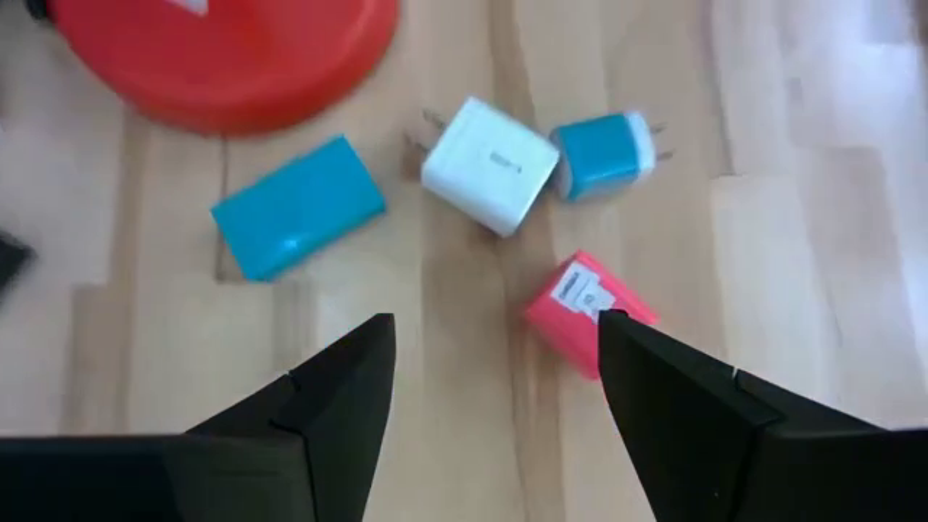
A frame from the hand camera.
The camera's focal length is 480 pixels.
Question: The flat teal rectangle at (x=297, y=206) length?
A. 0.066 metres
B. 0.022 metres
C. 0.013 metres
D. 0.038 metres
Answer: A

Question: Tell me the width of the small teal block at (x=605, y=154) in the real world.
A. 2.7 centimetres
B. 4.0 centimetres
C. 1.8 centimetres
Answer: B

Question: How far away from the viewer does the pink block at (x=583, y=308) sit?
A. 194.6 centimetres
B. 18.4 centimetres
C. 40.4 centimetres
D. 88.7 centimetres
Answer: B

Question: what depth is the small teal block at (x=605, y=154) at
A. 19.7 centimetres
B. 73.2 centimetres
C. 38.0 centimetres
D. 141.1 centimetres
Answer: A

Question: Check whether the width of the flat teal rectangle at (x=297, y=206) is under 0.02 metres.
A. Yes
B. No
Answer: B

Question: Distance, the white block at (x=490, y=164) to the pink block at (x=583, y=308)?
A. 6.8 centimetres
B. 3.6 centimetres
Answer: A

